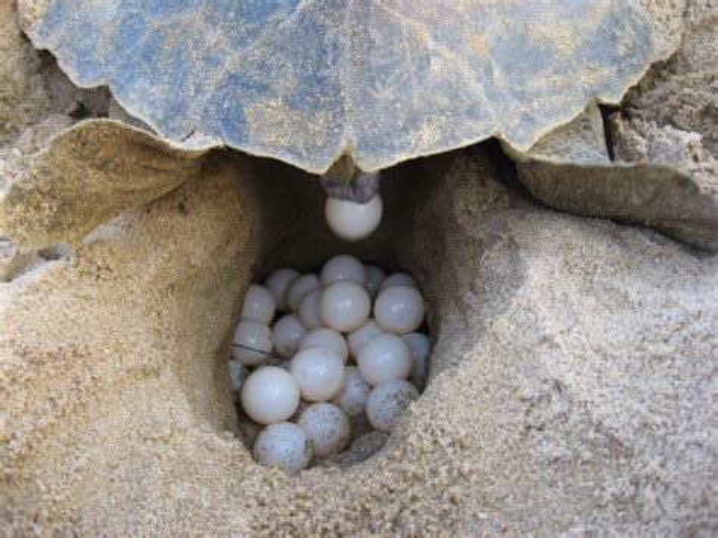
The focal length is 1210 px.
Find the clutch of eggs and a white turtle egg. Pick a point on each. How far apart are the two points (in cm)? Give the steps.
Clutch of eggs: at (327, 356), depth ≈ 88.8 cm
White turtle egg: at (418, 356), depth ≈ 90.7 cm
Offset across the image ≈ 6.8 cm
Depth offset = 90.7 - 88.8 = 1.9 cm
Total distance = sqrt(offset across the image^2 + depth offset^2) = sqrt(6.8^2 + 1.9^2) = 7.1 cm
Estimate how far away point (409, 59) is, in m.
0.800
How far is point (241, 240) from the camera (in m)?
0.906
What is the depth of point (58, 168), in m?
0.753
